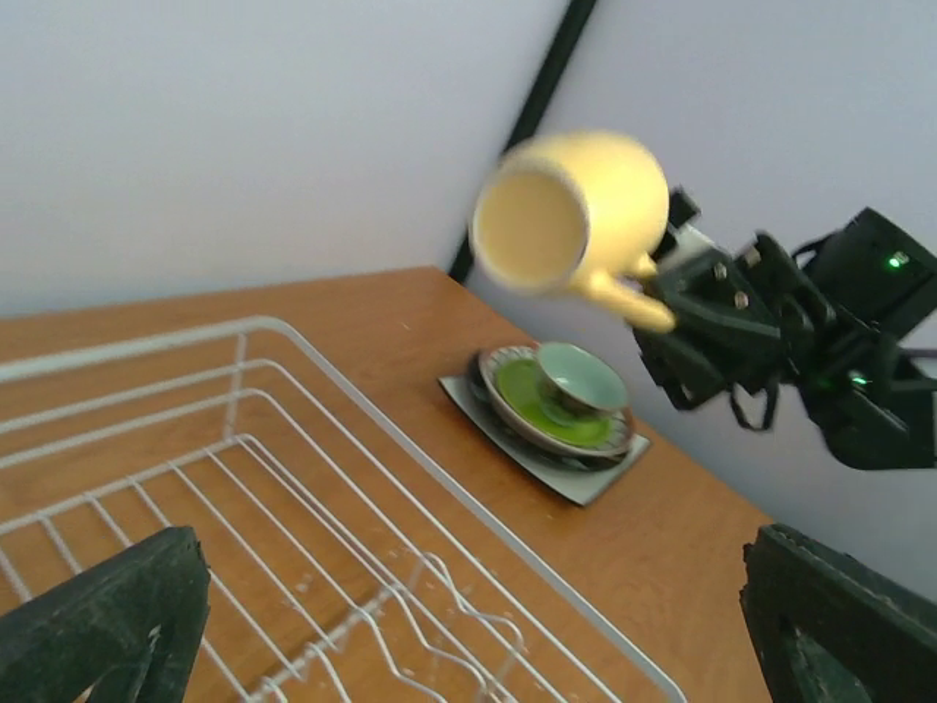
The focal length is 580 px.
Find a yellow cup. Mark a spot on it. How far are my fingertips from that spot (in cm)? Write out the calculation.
Where the fingertips would meet: pixel (471, 562), depth ≈ 9.5 cm
Yellow cup: pixel (571, 211), depth ≈ 23.0 cm
Forward = object depth - fingertip depth = 23.0 - 9.5 = 13.5 cm
Right of the fingertips ≈ 4.2 cm
Down from the fingertips ≈ -9.2 cm
Distance = √(forward² + right² + down²) = √(13.5² + 4.2² + (-9.2)²) = 16.9 cm
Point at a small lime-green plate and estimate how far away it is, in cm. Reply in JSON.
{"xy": [516, 380], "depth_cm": 69.6}
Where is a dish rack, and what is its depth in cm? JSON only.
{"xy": [353, 592], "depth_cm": 43.0}
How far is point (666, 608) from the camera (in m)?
0.548
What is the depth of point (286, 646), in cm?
37.7
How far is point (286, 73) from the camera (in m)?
0.576
